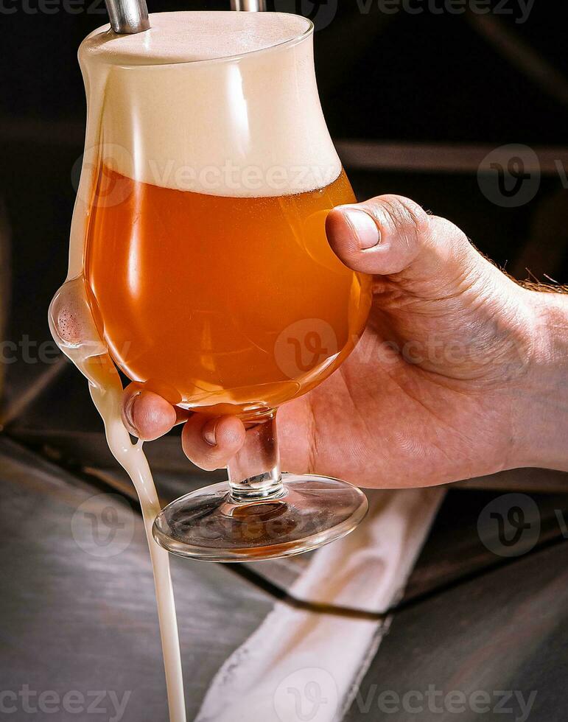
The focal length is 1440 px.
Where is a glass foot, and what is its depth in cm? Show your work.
Location: (259, 521)
Endpoints: (155, 534), (367, 506)
Apparent span = √((367 − 155)² + (534 − 506)²) = 214 px
True span ≈ 6.9 cm
Depth = focal length × true span ÷ apparent span = 1440 × 6.9 ÷ 214 = 46.4 cm
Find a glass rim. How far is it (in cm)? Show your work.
Location: (225, 57)
Endpoints: (99, 60), (313, 31)
Apparent span = √((313 − 99)² + (60 − 31)²) = 216 px
True span ≈ 6.3 cm
Depth = focal length × true span ÷ apparent span = 1440 × 6.3 ÷ 216 = 42.0 cm
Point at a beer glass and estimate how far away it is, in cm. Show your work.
Location: (223, 259)
Endpoints: (190, 12), (264, 558)
Apparent span = √((264 − 190)² + (558 − 12)²) = 551 px
True span ≈ 16.4 cm
Depth = focal length × true span ÷ apparent span = 1440 × 16.4 ÷ 551 = 42.9 cm
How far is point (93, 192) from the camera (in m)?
0.441
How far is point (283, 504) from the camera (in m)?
0.477
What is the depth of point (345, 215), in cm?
42.9
